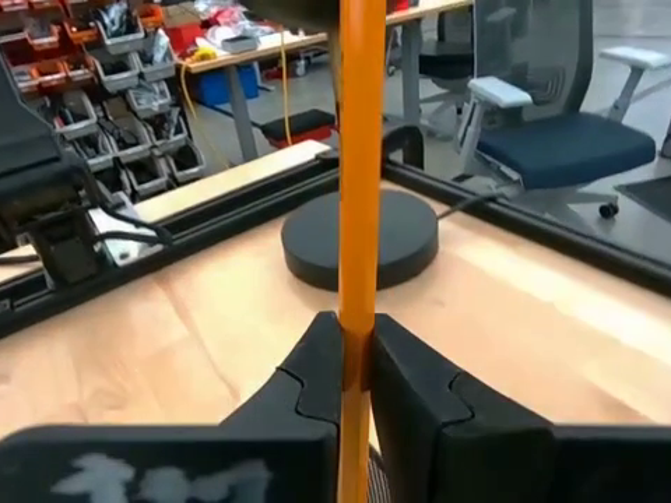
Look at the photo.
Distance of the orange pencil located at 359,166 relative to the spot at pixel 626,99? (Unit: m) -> 1.986 m.
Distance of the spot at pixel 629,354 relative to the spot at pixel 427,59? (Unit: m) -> 2.873 m.
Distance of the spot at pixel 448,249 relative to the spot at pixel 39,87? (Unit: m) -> 1.849 m.
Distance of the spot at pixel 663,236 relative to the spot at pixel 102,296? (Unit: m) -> 2.005 m.
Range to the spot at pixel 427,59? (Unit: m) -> 2.860 m.
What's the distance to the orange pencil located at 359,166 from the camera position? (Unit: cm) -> 8.4 cm.
